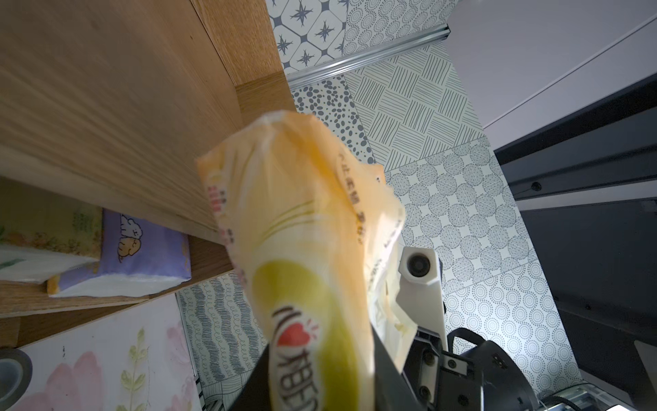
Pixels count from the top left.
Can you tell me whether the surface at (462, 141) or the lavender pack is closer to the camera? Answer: The lavender pack.
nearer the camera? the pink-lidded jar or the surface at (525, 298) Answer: Not in frame.
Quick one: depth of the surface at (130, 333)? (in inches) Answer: 16.5 inches.
